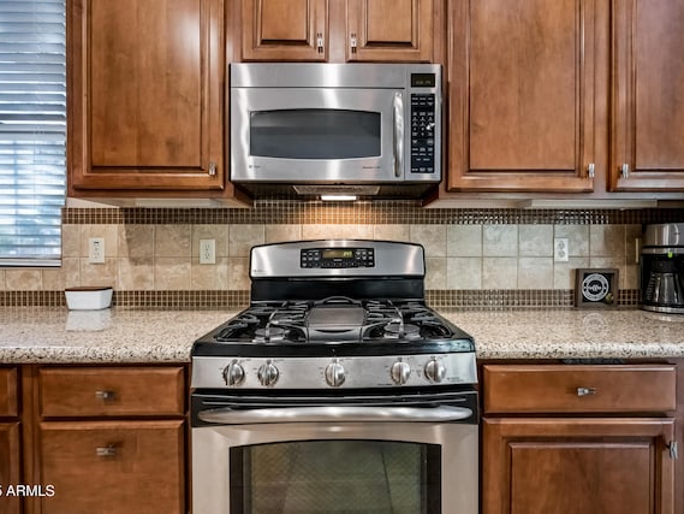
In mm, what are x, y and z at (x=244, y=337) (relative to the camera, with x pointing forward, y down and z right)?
(1285, 231, -278)

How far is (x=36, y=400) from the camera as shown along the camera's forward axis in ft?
3.97

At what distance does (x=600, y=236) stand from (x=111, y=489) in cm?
197

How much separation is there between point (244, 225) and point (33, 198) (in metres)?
0.93

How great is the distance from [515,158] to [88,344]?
1429 millimetres

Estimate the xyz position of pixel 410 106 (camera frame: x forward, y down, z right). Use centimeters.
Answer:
(147, -50, 23)

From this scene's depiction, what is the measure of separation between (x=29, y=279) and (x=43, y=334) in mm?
693

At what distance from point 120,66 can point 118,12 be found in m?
0.18

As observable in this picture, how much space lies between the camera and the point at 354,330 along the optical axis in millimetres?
1259

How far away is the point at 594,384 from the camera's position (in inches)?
47.6

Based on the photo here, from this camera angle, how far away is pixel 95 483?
1.21 meters

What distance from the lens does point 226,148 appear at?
1.53 m

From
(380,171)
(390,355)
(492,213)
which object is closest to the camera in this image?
(390,355)

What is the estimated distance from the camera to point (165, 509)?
1205mm

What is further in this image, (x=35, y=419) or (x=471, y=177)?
(x=471, y=177)

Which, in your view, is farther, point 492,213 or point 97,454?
point 492,213

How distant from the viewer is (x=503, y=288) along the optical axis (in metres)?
1.87

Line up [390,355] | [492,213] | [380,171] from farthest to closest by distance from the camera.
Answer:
[492,213], [380,171], [390,355]

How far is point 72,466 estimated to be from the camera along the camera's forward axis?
1.21 metres

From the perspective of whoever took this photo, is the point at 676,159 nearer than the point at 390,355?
No

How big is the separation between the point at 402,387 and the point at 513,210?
3.43 ft

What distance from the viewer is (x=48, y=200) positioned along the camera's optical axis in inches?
76.5

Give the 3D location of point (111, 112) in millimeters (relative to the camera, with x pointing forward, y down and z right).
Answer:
(1513, -484, -772)
